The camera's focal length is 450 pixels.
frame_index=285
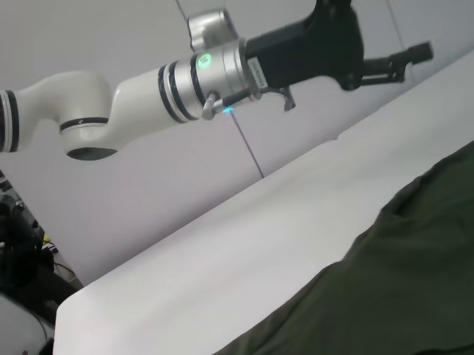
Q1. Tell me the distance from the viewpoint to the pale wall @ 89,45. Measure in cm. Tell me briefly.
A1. 74.5 cm, roughly.

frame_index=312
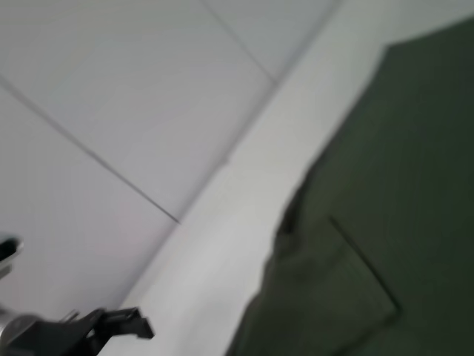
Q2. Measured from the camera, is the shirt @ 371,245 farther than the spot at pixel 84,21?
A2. no

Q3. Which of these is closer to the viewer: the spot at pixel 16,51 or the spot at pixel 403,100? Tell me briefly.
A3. The spot at pixel 403,100 sits closer.

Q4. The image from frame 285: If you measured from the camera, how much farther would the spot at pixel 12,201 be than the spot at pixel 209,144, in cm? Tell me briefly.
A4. Close to 56.6 cm.

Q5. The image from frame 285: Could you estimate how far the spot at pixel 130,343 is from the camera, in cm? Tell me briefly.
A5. About 57.2 cm from the camera.

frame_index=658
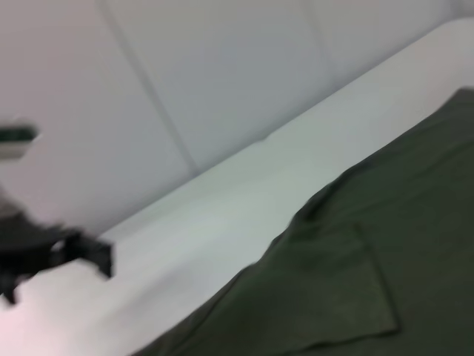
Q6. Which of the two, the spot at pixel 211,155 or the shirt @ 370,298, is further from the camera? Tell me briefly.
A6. The spot at pixel 211,155 is deeper.

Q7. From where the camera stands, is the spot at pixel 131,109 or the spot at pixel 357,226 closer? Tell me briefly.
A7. It looks like the spot at pixel 357,226 is nearer.

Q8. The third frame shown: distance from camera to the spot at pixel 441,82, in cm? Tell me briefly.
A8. Depth: 81.8 cm.

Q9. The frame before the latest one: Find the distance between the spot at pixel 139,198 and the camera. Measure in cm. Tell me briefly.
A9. About 90.4 cm from the camera.

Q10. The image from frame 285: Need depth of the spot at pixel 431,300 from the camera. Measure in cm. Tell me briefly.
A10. Somewhere near 39.9 cm.

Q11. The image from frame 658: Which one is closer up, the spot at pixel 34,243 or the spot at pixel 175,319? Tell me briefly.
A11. The spot at pixel 34,243 is in front.

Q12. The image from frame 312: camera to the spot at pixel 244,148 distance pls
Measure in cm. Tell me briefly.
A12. Looks like 93.6 cm.

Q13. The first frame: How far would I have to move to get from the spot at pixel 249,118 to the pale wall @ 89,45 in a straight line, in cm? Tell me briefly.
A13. Roughly 31.1 cm in a straight line.

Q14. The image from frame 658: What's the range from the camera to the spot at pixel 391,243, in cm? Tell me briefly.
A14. The depth is 49.7 cm.

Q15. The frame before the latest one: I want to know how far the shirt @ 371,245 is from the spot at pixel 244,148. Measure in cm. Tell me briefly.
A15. roughly 49.0 cm

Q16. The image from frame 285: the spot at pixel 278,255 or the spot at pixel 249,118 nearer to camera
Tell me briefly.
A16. The spot at pixel 278,255, by the look of it.

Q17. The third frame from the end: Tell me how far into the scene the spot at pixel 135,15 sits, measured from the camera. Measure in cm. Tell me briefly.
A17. Somewhere near 75.9 cm.

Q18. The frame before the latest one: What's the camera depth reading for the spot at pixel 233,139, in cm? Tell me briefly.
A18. 100.3 cm.

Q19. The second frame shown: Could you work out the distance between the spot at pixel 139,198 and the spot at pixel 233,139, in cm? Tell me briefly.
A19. roughly 24.7 cm

